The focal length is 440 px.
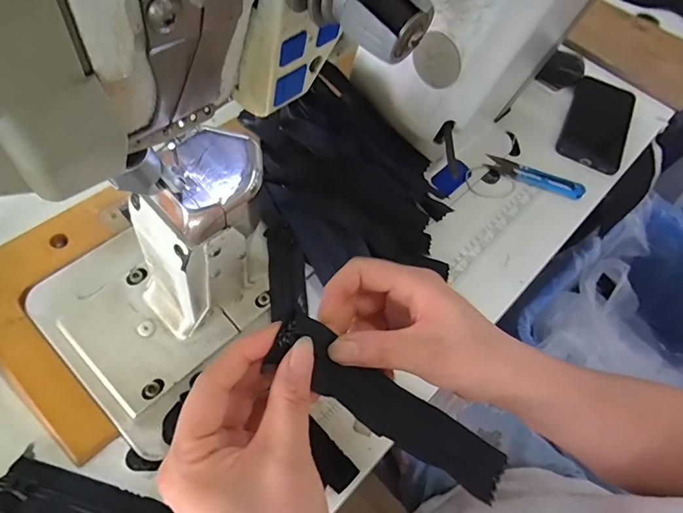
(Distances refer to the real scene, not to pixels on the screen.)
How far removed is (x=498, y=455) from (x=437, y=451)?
4.3 centimetres

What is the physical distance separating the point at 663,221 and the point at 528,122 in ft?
1.408

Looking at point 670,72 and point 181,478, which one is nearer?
point 181,478

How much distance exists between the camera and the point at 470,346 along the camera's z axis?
0.834ft

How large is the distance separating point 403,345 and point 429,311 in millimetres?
25

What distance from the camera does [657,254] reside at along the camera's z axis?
845 mm

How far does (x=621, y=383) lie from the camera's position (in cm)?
33.8

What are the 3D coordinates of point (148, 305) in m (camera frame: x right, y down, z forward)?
(-0.161, 0.041, 0.371)

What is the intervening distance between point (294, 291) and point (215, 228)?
16.8cm

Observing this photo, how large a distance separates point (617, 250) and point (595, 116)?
35.5 centimetres

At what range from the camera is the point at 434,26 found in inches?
14.21

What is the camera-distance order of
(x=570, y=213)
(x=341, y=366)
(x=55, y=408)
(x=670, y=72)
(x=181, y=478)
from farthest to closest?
(x=670, y=72) > (x=570, y=213) > (x=55, y=408) > (x=341, y=366) > (x=181, y=478)

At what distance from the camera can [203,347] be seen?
36.9 centimetres

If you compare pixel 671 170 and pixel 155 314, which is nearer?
pixel 155 314

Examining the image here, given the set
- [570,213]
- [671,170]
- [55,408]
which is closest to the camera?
[55,408]

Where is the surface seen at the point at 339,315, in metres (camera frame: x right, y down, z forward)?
(-0.001, 0.036, 0.270)

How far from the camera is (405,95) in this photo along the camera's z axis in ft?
1.402

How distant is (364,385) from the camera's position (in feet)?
0.850

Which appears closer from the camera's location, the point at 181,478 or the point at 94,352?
the point at 181,478

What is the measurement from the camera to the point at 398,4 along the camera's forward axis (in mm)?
118

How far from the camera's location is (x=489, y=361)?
257mm

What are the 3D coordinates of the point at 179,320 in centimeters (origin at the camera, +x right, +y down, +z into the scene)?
(-13.4, 5.3, 36.6)

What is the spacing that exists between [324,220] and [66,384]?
25.2 cm
